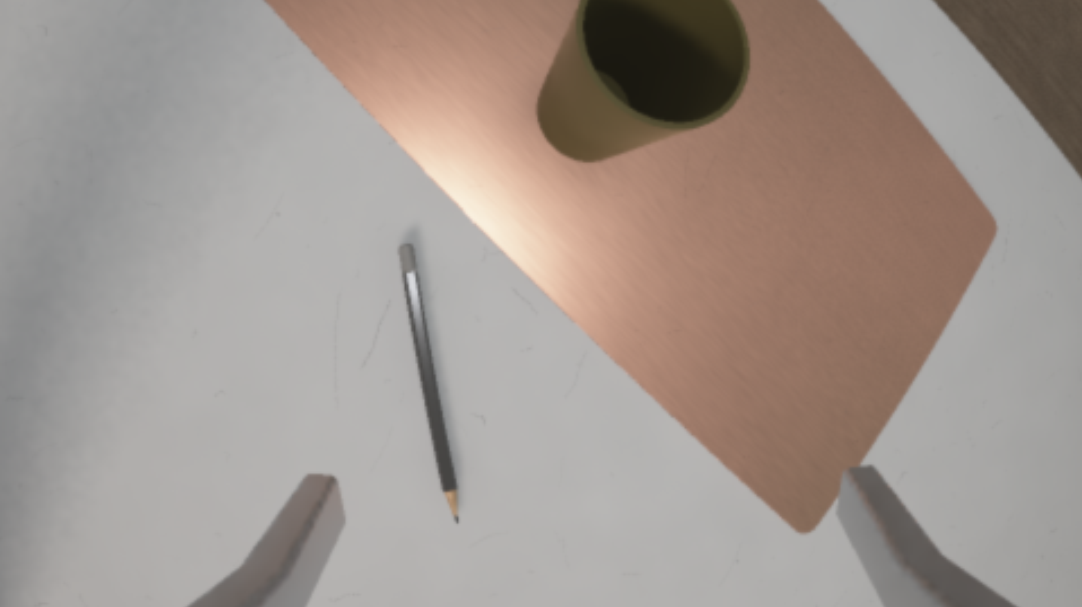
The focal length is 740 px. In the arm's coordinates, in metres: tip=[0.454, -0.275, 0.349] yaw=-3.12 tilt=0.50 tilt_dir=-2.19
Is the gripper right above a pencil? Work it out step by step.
Pencil: at (428, 375)
Spot straight below the gripper: (429, 396)
Offset right in the image ≈ -0.001 m
Offset up in the image ≈ 0.010 m
Image right, in the arm's axes = (cos(yaw), sin(yaw)) = (cos(-3.12), sin(-3.12)) = (-1.000, -0.022)
Image up, in the arm's axes = (-sin(yaw), cos(yaw)) = (0.022, -1.000)
Move = offset right × image right + offset up × image up = -0.001 × (-1.000, -0.022) + 0.010 × (0.022, -1.000) = (0.001, -0.010) m
New position = tip + move = (0.454, -0.275) + (0.001, -0.010) = (0.455, -0.285) m
Length of the move = √(0.001² + (-0.010)²) = 0.010 m
Lined up (within 0.02 m)? 0.010 < 0.02, so yes
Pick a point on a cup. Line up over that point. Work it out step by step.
Cup: at (644, 59)
Spot straight below the gripper: (429, 396)
Offset right in the image ≈ 0.108 m
Offset up in the image ≈ 0.175 m
Image right, in the arm's axes = (cos(yaw), sin(yaw)) = (cos(-3.12), sin(-3.12)) = (-1.000, -0.022)
Image up, in the arm's axes = (-sin(yaw), cos(yaw)) = (0.022, -1.000)
Move = offset right × image right + offset up × image up = 0.108 × (-1.000, -0.022) + 0.175 × (0.022, -1.000) = (-0.104, -0.177) m
New position = tip + move = (0.454, -0.275) + (-0.104, -0.177) = (0.350, -0.452) m
Length of the move = √((-0.104)² + (-0.177)²) = 0.205 m
Lined up before the move (within 0.02 m)? 0.205 ≥ 0.02, so no
